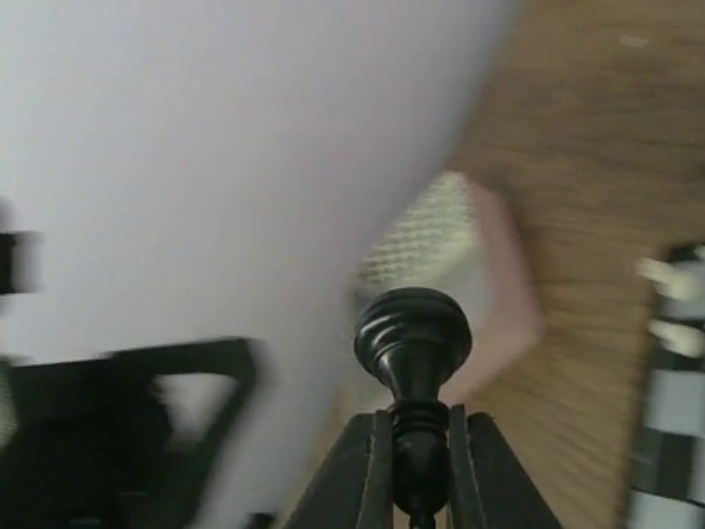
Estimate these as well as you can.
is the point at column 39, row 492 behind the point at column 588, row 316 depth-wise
no
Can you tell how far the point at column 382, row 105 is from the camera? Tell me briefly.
Close to 29.2 inches.
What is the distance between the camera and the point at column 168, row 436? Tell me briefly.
8.9 inches, roughly.
